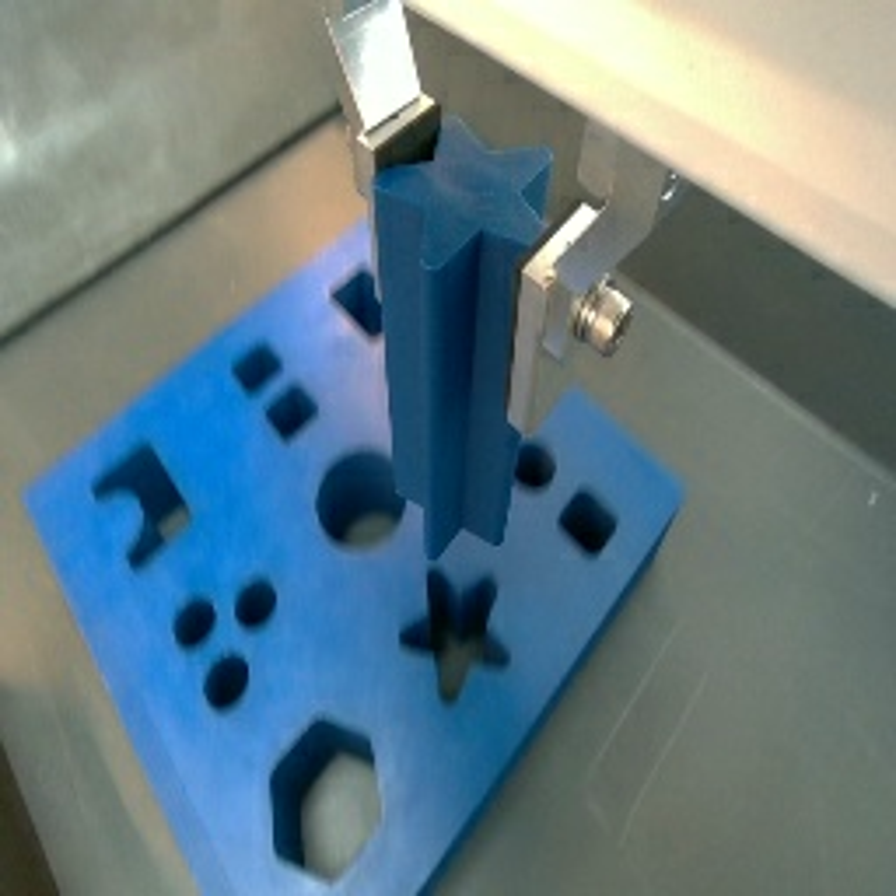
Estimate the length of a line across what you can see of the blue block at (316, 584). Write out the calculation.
Actual size ≈ 23.5 cm
Endpoints: (109, 423), (523, 746)
Size in pixels = sqrt((523 - 109)^2 + (746 - 423)^2) = 525 px
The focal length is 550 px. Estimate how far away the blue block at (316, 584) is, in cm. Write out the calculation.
Depth = focal length * actual size / size in pixels = 550 * 23.5 / 525 = 24.6 cm
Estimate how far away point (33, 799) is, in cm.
25.0
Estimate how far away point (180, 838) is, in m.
0.197
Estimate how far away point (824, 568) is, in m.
0.289
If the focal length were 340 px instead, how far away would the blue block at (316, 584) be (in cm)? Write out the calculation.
Depth = focal length * actual size / size in pixels = 340 * 23.5 / 525 = 15.2 cm
